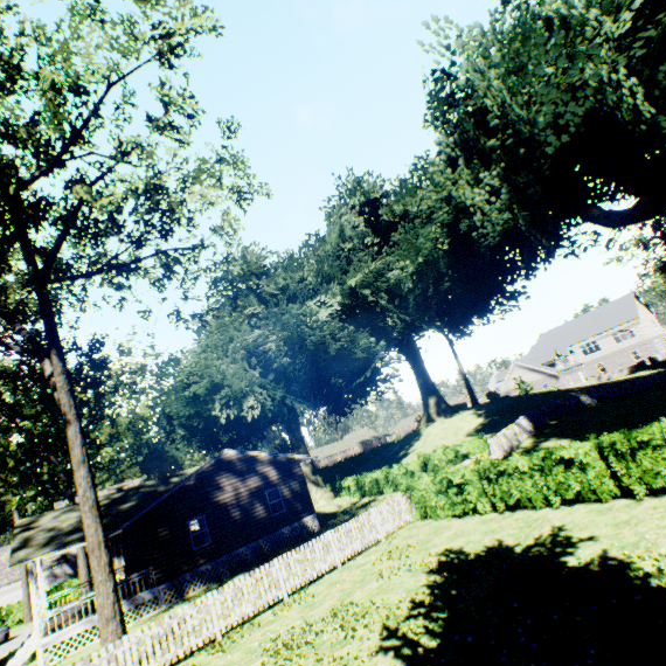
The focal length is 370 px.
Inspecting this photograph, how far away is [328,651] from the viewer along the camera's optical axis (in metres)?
8.45

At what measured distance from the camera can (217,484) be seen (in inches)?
875

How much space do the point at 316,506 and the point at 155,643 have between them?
24877 millimetres

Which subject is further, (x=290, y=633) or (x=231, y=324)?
(x=231, y=324)

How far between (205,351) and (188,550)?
1567 cm

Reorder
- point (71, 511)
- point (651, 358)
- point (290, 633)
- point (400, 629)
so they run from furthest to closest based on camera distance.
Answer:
point (651, 358) → point (71, 511) → point (290, 633) → point (400, 629)

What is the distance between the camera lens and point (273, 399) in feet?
117

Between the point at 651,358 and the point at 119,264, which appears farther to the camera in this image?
the point at 651,358

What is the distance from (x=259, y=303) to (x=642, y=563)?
32.3 m

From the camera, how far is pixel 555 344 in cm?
7043

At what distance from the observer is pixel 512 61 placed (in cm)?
1278

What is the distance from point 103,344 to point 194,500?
1054 centimetres

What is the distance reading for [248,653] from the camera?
976 centimetres

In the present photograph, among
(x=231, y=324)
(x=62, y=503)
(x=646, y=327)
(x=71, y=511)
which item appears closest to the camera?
(x=71, y=511)

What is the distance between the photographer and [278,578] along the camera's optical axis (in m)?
13.2

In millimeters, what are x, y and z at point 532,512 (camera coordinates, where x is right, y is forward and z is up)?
(6895, 13163, -6243)

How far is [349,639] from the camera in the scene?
8658 mm

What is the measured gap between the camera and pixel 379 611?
9.59 m

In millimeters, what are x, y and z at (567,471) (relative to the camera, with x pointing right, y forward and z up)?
(8069, 13192, -4795)

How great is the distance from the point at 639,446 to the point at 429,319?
31074 mm

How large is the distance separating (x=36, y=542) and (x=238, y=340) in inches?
809

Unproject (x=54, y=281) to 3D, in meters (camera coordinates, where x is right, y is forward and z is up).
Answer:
(-9.95, 12.93, 1.86)
